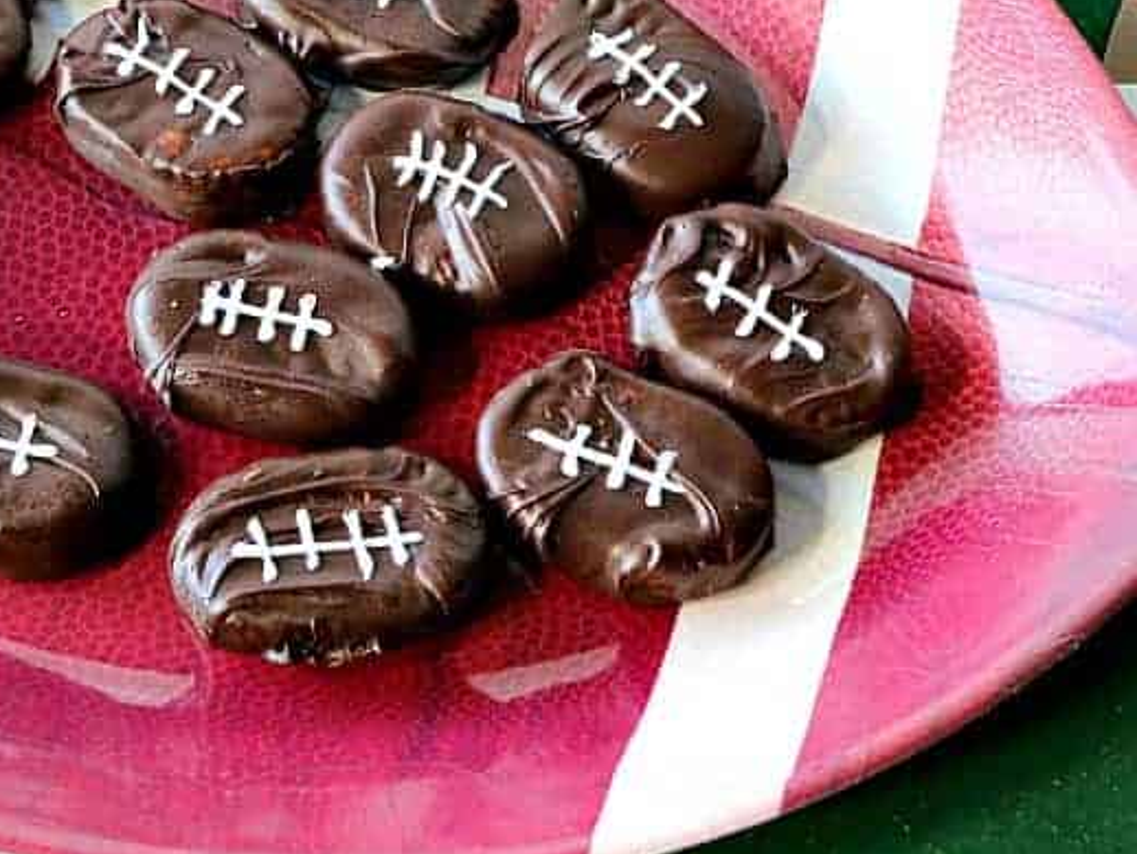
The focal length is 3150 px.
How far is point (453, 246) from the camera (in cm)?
50.1
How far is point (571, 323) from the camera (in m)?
0.511
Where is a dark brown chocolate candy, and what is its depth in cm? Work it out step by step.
Pixel: (328, 554)
Edge pixels: (172, 576), (486, 534)
Apparent span = √((486 - 172)² + (576 - 534)²) = 317 px
Actual span ≈ 4.7 cm
Depth = focal length · actual span / apparent span = 3150 · 4.7 / 317 = 46.7 cm
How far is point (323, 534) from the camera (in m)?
0.469
